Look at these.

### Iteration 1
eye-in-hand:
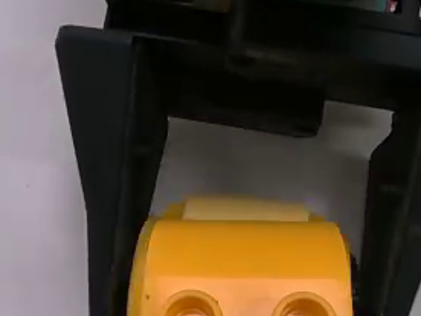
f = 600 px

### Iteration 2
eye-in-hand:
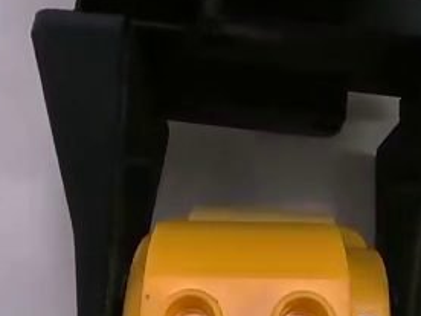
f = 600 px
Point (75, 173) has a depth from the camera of 5 in.
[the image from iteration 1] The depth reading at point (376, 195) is 7 in.
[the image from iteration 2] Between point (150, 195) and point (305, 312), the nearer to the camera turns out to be point (305, 312).
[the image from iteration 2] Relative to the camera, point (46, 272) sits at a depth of 6 in.
